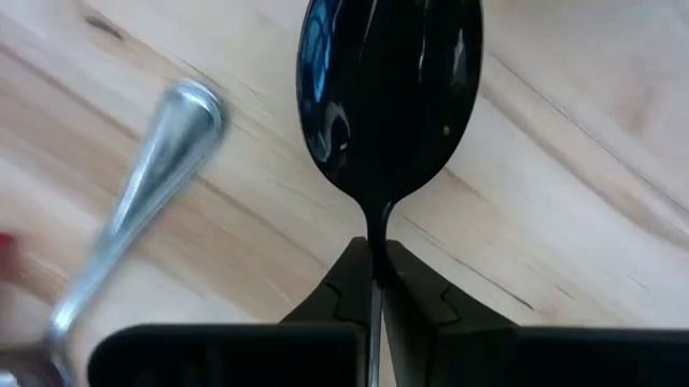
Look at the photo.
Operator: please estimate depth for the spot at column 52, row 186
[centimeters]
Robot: 12.1 cm
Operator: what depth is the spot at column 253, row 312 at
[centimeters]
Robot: 13.2 cm
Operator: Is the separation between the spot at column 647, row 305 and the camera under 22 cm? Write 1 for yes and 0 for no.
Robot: 1
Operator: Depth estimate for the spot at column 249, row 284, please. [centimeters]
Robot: 12.9 cm
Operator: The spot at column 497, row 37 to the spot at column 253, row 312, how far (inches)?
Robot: 5.0 in
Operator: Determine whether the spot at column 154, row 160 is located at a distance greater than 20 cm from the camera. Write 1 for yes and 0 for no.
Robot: 0
